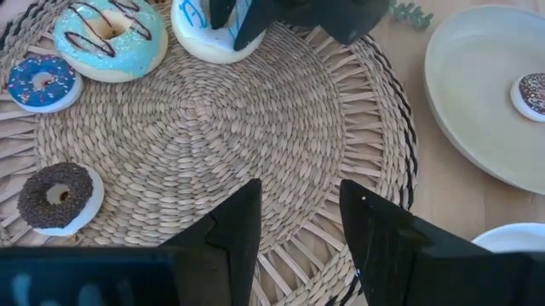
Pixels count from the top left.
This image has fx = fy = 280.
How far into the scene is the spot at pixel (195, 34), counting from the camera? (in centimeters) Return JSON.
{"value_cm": 22.8}
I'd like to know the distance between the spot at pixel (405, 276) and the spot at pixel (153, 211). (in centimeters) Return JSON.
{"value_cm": 18.6}
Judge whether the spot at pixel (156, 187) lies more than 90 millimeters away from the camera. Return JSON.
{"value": true}
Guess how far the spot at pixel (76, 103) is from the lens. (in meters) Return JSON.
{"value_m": 0.227}
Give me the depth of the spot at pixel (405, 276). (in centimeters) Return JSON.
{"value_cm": 6.2}
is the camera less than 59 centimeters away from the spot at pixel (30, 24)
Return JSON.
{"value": true}
